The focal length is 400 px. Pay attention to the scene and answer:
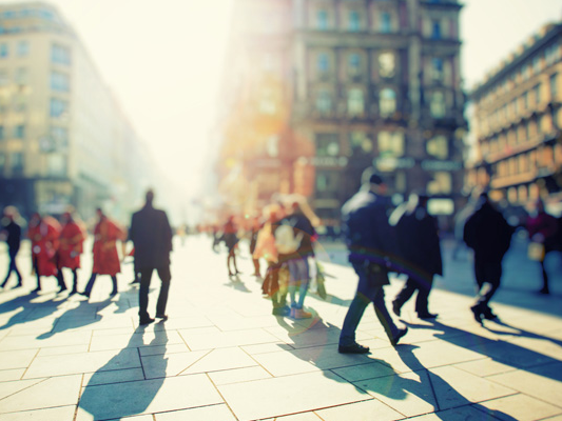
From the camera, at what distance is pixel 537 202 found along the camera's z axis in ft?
30.8

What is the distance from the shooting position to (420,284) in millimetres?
5971

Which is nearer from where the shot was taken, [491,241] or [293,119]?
[491,241]

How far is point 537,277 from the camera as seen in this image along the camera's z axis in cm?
1120

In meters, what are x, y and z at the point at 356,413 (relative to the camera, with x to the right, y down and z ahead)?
(0.54, 1.46, 2.89)

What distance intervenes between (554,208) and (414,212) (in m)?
38.5

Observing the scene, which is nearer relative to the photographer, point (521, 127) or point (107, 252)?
point (107, 252)

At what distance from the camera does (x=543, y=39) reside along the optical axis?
147 ft

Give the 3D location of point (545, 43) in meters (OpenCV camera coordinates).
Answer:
(27.70, -17.57, 45.02)

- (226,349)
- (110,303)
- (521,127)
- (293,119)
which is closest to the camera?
(226,349)

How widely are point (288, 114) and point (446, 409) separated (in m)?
36.5

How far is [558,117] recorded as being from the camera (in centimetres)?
4275

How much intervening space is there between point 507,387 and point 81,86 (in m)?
52.9

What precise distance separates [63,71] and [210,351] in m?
47.7

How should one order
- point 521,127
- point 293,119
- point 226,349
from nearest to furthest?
point 226,349, point 293,119, point 521,127

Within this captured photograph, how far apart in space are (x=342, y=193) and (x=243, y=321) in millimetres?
31873

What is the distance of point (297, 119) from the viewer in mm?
36554

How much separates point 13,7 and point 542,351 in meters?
54.5

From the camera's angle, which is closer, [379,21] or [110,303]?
[110,303]

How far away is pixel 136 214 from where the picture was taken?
556cm

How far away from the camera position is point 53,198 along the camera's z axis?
131 feet

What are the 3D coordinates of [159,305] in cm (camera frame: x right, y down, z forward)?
(-173, 135, 549)

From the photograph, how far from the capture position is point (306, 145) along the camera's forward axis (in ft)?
121
